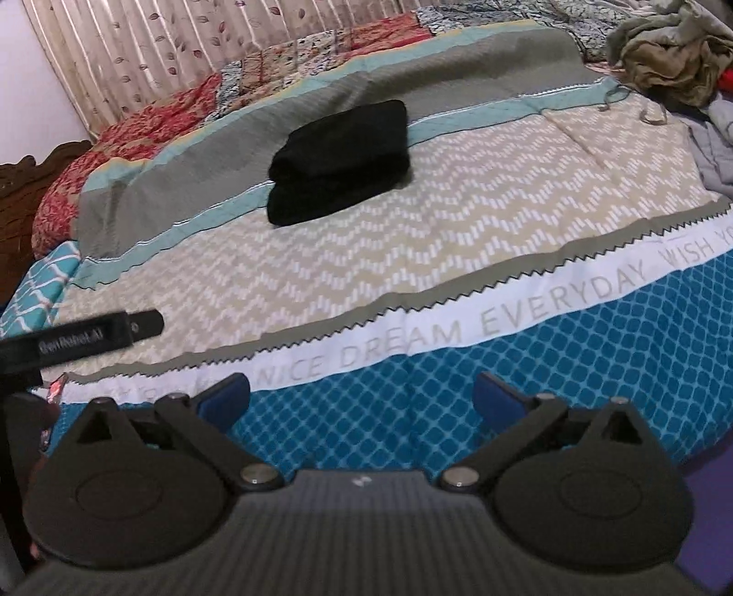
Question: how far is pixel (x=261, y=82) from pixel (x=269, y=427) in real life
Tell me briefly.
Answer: Looks like 95.8 centimetres.

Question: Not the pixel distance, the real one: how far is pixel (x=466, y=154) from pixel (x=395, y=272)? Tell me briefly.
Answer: Approximately 16.9 centimetres.

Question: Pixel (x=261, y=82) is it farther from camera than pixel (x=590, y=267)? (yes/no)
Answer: yes

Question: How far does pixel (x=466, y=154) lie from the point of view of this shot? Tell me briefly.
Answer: I'd say 31.1 centimetres.

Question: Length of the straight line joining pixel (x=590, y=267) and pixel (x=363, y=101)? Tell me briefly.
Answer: My estimate is 45.0 centimetres.

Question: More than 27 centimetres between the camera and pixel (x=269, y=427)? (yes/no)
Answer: no

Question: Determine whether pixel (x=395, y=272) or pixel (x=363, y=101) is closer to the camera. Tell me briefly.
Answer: Pixel (x=395, y=272).

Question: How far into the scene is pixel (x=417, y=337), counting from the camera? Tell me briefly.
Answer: I'd estimate 18.6 centimetres.

